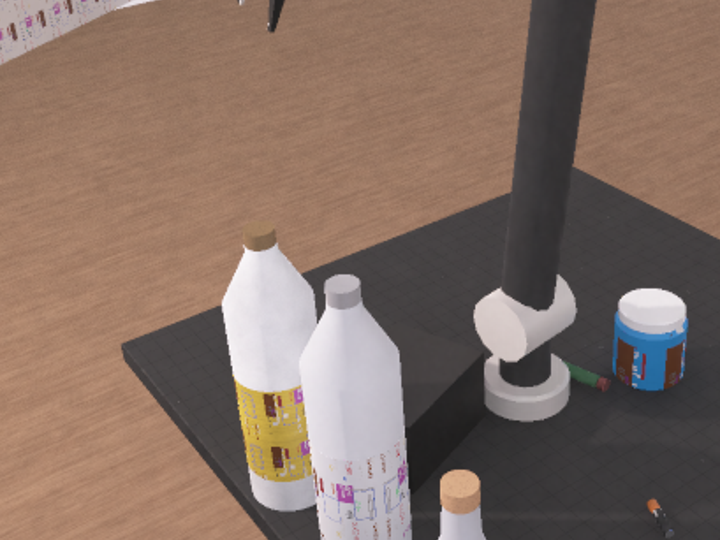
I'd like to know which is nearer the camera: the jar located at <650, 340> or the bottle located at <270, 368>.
The bottle, it seems.
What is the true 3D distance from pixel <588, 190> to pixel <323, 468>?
Around 0.848 m.
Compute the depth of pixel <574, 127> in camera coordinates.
Pixel <574, 127> sits about 1.034 m away.
